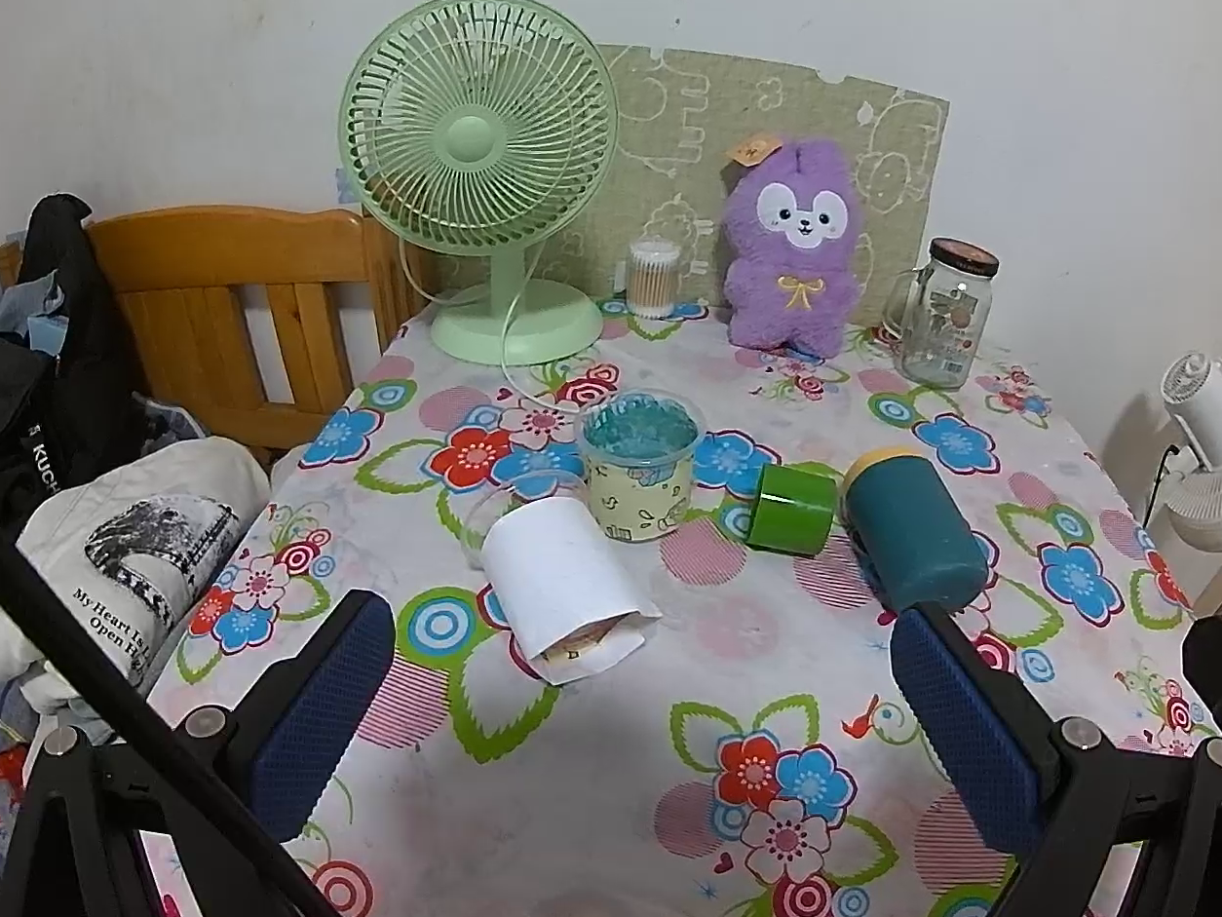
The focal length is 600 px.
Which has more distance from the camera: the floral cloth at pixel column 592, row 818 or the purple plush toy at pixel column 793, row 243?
the purple plush toy
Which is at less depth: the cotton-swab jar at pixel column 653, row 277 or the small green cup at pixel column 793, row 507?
the small green cup
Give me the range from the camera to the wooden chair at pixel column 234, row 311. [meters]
0.685 m
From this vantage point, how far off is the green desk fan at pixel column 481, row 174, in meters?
0.409 m
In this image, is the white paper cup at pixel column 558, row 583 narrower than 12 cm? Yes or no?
yes
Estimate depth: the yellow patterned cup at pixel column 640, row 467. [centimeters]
32.9 cm
